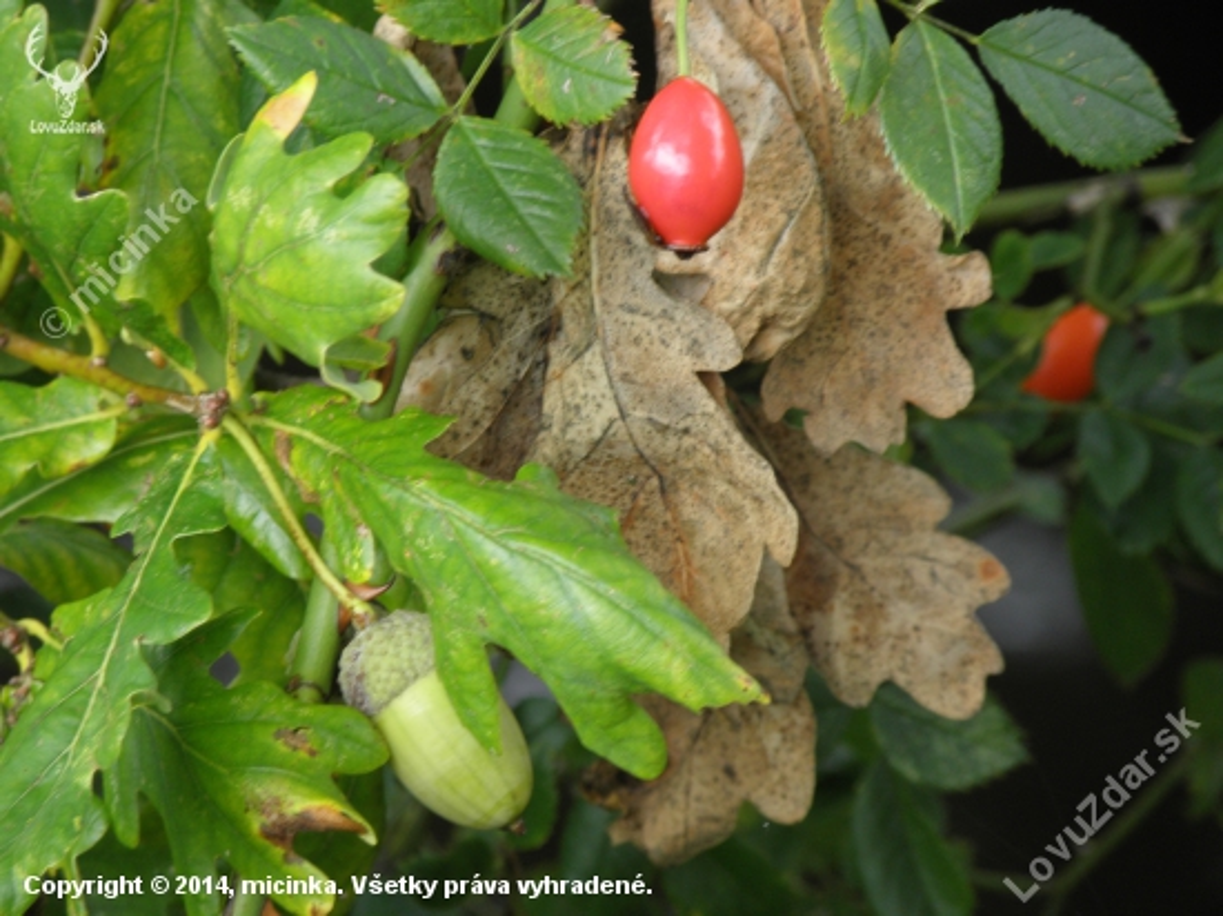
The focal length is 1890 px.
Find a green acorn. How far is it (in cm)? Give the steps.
Position in the image: (432, 728)
Edge pixels: (361, 632), (508, 823)
Apparent size = √((508 − 361)² + (823 − 632)²) = 241 px
True size ≈ 2.9 cm
Distance = focal length × true size / apparent size = 1890 × 2.9 / 241 = 22.7 cm
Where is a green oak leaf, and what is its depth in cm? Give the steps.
Position in the image: (514, 576)
Edge pixels: (274, 399), (714, 705)
Apparent size = √((714 − 274)² + (705 − 399)²) = 536 px
True size ≈ 6.1 cm
Distance = focal length × true size / apparent size = 1890 × 6.1 / 536 = 21.5 cm
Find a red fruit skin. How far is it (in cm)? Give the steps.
Position in the image: (685, 165)
Edge pixels: (685, 76), (685, 250)
Apparent size = 250 − 76 = 174 px
True size ≈ 2.0 cm
Distance = focal length × true size / apparent size = 1890 × 2.0 / 174 = 21.7 cm
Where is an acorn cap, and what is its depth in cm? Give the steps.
Position in the image: (385, 661)
Edge pixels: (347, 703), (428, 614)
Apparent size = √((428 − 347)² + (703 − 614)²) = 120 px
True size ≈ 1.4 cm
Distance = focal length × true size / apparent size = 1890 × 1.4 / 120 = 22.1 cm
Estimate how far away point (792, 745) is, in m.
0.266
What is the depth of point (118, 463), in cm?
24.8
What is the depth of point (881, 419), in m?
0.246
